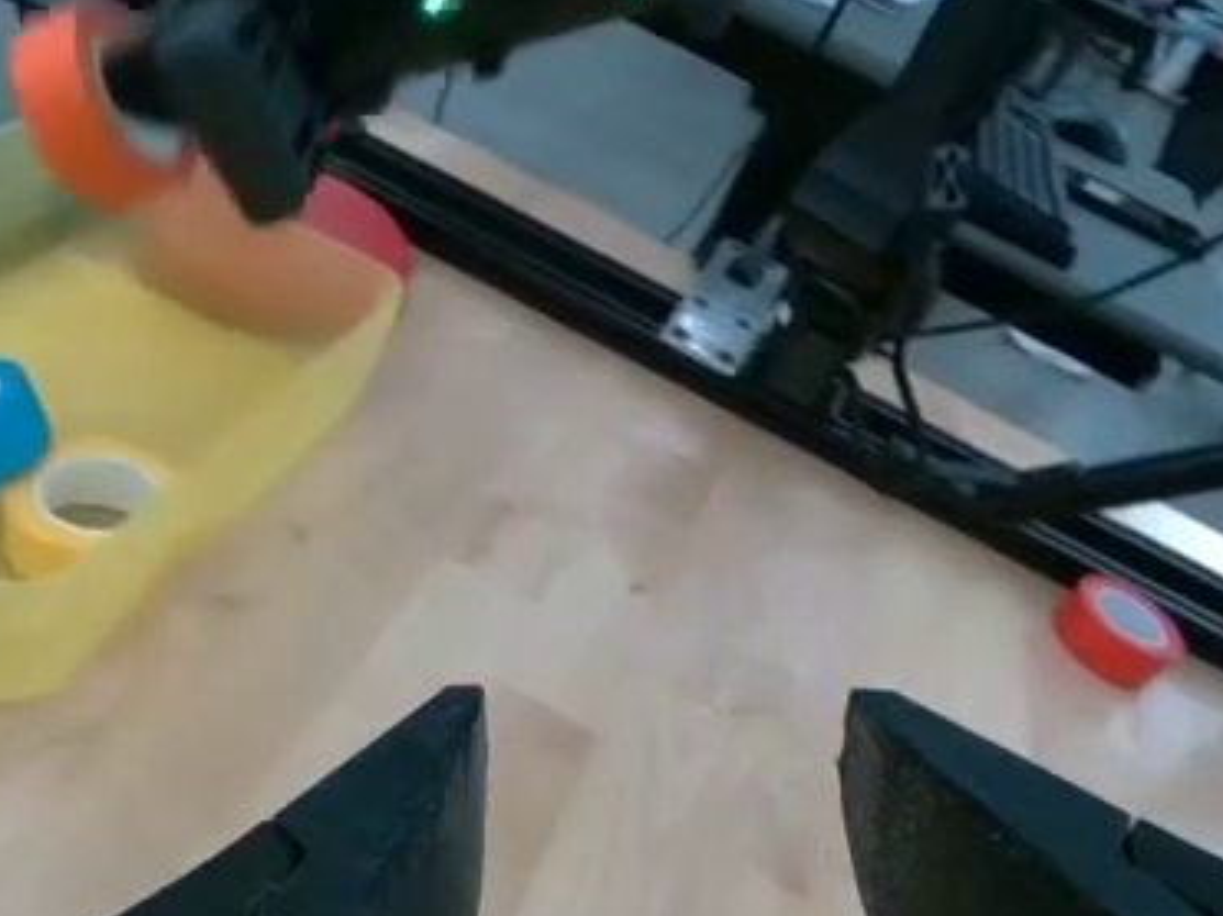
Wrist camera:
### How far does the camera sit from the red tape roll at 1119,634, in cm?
About 56.2 cm from the camera.

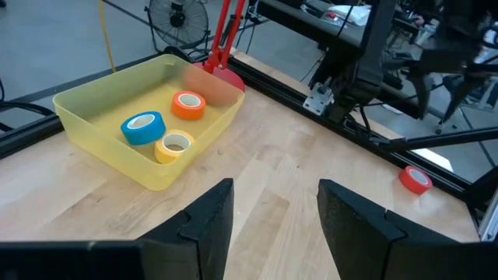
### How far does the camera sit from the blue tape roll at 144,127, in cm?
About 36.6 cm from the camera.

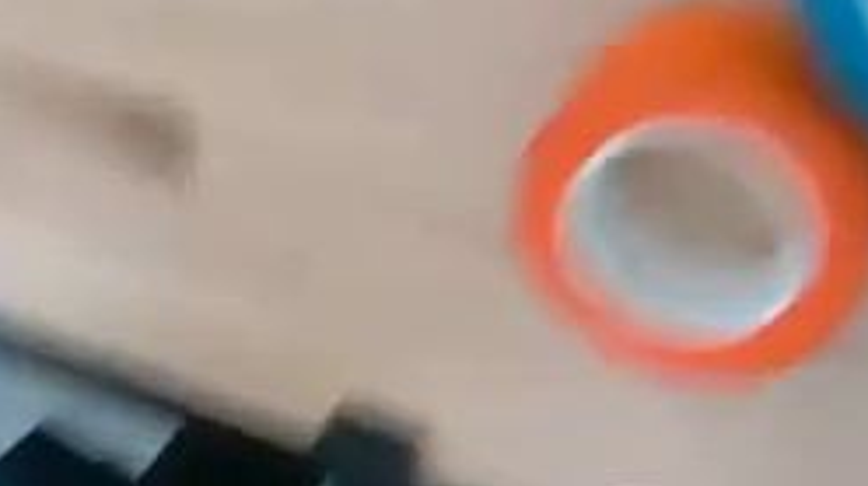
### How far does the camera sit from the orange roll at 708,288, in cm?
About 20.6 cm from the camera.

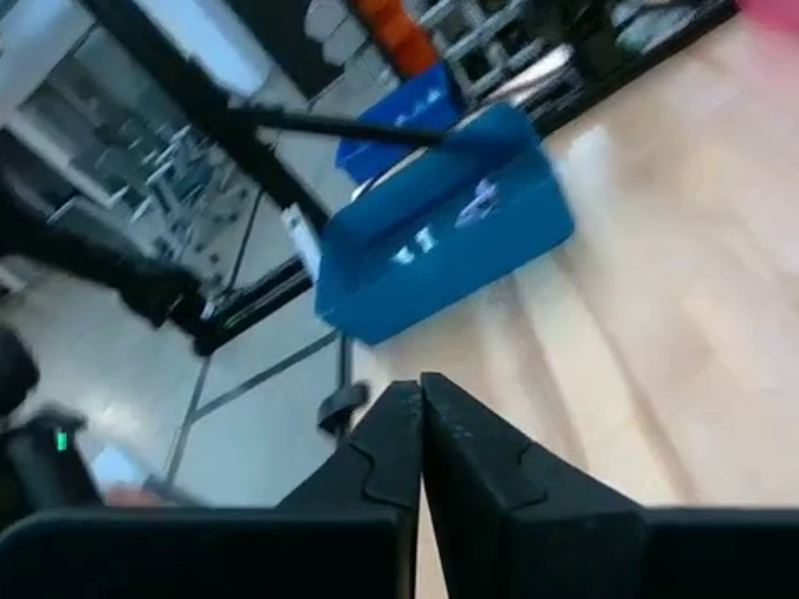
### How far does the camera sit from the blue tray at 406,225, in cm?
About 64.4 cm from the camera.

